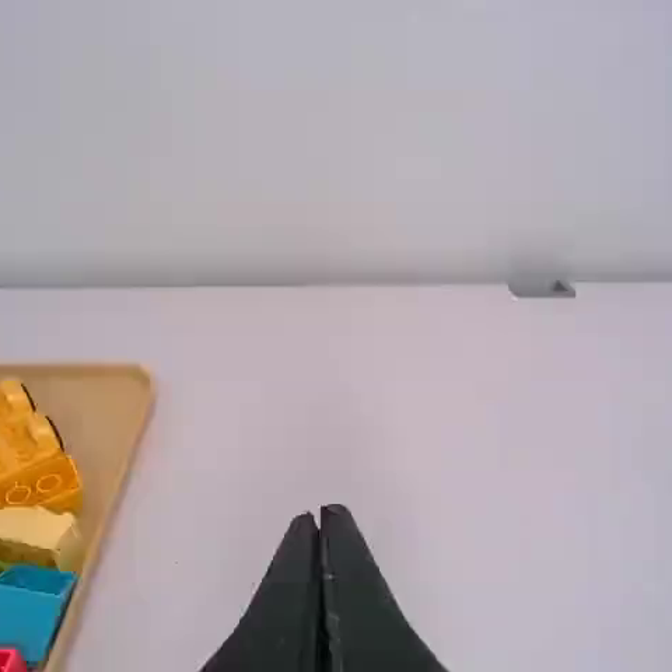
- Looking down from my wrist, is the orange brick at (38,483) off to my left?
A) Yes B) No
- A)
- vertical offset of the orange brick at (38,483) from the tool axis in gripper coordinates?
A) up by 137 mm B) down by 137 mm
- B)
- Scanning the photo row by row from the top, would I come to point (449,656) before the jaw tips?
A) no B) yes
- A)
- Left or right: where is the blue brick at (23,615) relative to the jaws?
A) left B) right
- A)
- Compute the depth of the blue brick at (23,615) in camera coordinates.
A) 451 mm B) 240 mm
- B)
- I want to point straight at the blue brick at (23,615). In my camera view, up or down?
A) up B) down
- B)
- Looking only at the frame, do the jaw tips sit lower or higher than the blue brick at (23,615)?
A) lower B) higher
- B)
